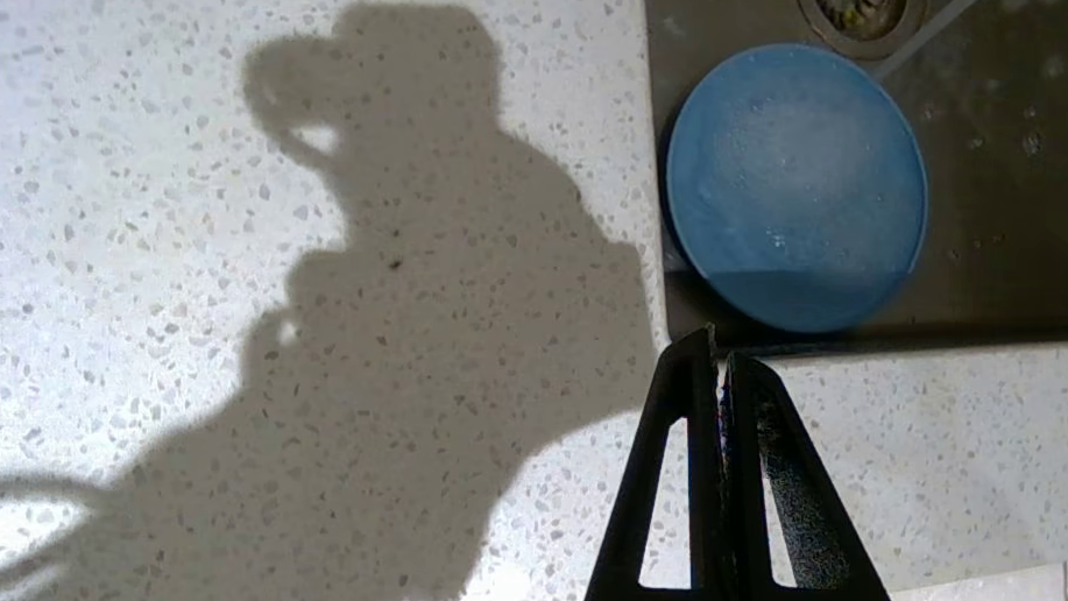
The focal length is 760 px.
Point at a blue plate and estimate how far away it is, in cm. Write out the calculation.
Location: (798, 186)
Edges: (696, 86), (899, 289)
Apparent size = sqrt((899 - 696)^2 + (289 - 86)^2) = 287 px
True size: about 20.0 cm
Distance = focal length * true size / apparent size = 760 * 20.0 / 287 = 53.0 cm
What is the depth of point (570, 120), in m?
0.274
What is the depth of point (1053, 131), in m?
0.613
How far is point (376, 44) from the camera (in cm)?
25.4
